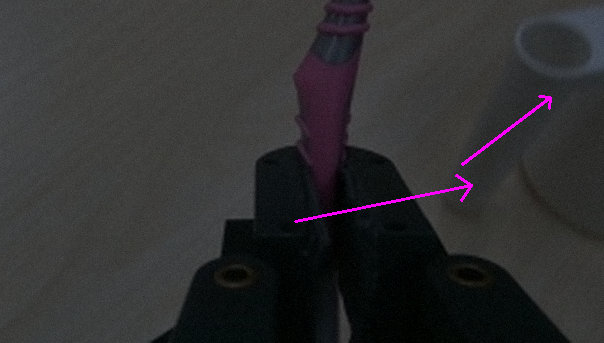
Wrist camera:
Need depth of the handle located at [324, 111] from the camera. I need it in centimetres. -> The camera is 9.1 cm from the handle located at [324, 111].
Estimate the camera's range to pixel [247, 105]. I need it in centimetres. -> Roughly 25.8 cm from the viewpoint.
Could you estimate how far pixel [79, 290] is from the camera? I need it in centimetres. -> 20.9 cm or so.
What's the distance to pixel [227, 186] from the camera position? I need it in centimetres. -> Roughly 23.6 cm from the viewpoint.
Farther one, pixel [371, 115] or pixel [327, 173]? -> I'd go with pixel [371, 115].
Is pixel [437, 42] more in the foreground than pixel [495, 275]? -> Nope
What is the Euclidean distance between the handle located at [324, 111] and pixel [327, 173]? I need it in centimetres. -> I'd say 1.1 cm.
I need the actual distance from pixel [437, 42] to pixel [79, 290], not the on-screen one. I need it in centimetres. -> About 21.4 cm apart.
